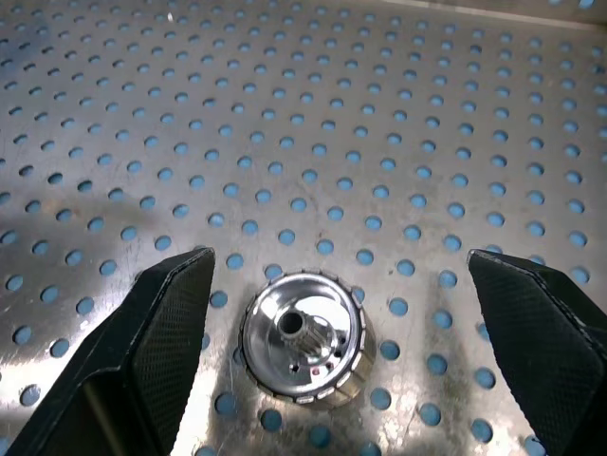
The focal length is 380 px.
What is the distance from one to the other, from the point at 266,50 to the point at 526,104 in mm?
136

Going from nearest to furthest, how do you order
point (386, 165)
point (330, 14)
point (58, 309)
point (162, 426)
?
point (162, 426), point (58, 309), point (386, 165), point (330, 14)

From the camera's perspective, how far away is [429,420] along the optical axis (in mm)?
113

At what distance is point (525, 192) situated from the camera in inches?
6.04

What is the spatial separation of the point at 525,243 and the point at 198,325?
12.4cm

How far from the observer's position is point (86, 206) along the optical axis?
15.7 cm

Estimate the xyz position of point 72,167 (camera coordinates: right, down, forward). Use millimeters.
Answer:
(-103, -28, 168)

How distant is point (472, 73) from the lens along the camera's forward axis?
19.0 cm

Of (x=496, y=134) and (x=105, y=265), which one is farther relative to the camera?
(x=496, y=134)

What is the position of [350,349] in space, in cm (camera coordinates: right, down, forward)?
(1.4, 3.2, 9.9)

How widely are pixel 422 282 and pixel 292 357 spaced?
0.194 feet

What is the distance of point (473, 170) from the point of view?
0.160 m

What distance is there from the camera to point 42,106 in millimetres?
188

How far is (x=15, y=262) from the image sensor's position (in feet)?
0.474

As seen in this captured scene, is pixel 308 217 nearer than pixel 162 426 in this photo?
No

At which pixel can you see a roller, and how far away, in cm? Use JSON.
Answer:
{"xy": [303, 336], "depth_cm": 9.7}

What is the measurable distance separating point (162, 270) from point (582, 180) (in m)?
0.171

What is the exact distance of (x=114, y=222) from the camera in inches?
6.00
